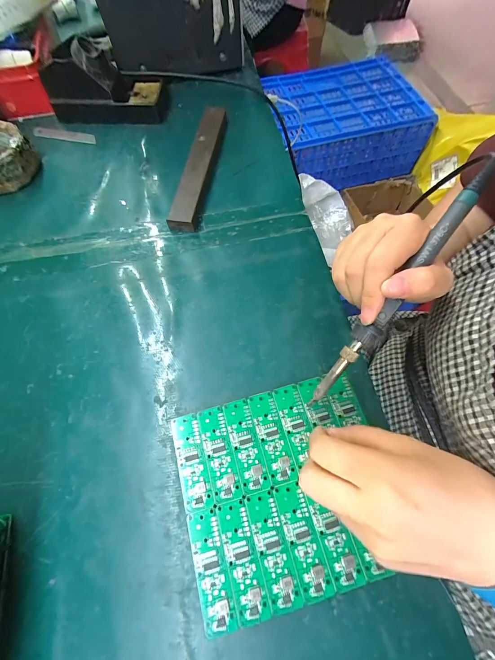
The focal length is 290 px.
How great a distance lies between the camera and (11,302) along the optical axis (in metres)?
0.30

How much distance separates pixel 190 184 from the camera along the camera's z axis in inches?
13.36

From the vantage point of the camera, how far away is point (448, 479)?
15.3 cm

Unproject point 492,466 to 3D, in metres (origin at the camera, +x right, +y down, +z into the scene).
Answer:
(0.143, 0.080, 0.168)

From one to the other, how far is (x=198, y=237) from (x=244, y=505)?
0.26m

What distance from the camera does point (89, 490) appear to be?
0.23m

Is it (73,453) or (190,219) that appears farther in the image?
(190,219)

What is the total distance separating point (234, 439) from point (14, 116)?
1.751 ft

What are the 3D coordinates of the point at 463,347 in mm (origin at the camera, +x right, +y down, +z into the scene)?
(140, 11, 187)

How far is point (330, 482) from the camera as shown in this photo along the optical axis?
0.17 metres

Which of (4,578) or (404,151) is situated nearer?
(4,578)

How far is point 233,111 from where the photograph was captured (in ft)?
1.36

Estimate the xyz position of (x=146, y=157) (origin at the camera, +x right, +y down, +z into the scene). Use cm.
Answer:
(-13.2, -22.4, 37.7)

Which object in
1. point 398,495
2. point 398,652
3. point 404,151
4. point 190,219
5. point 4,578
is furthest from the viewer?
point 404,151

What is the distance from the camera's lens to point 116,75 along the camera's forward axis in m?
0.40

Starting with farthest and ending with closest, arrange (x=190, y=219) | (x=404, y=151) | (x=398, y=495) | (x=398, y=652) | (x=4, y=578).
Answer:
(x=404, y=151), (x=190, y=219), (x=4, y=578), (x=398, y=652), (x=398, y=495)

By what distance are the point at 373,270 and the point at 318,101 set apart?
3.547 feet

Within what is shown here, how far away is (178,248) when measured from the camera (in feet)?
1.05

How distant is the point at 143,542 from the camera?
21.1 cm

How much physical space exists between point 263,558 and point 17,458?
0.21 meters

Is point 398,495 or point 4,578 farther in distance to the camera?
point 4,578

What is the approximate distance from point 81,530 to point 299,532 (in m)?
0.16

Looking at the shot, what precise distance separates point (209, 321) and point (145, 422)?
0.11 metres
